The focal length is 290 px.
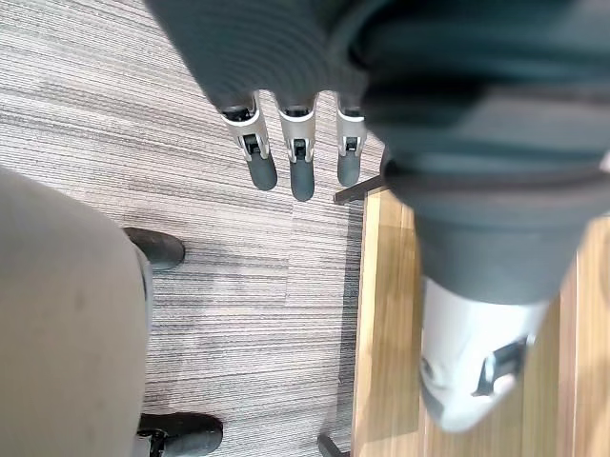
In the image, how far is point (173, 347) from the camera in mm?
508

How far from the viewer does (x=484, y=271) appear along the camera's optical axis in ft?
0.21

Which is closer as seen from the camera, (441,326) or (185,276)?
(441,326)

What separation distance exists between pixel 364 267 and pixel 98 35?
616 mm

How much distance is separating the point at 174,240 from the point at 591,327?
21.49 inches

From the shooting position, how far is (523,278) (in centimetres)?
6.0

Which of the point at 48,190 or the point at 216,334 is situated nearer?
the point at 48,190

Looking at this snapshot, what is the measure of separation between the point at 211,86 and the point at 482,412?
0.14m

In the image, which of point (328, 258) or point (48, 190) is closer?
point (48, 190)

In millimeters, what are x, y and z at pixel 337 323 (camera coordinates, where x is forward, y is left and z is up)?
(651, -56, -195)

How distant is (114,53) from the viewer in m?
0.49

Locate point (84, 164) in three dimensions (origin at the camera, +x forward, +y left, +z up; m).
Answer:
(0.467, 0.370, 0.118)

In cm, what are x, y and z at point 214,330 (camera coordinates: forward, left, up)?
(53.8, 18.3, -17.5)

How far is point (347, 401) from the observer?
652 millimetres

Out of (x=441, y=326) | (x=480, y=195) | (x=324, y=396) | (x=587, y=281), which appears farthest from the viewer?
(x=324, y=396)

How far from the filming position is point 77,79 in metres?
0.47

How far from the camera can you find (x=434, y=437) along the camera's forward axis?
1.279 feet

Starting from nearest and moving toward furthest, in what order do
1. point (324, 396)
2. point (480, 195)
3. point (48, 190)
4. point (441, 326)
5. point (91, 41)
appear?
point (480, 195) < point (441, 326) < point (48, 190) < point (91, 41) < point (324, 396)

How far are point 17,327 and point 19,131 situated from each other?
0.50 metres

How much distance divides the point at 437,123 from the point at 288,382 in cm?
63.2

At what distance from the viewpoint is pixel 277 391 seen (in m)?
0.58

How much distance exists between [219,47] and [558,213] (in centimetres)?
8.1

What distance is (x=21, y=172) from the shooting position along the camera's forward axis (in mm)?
434
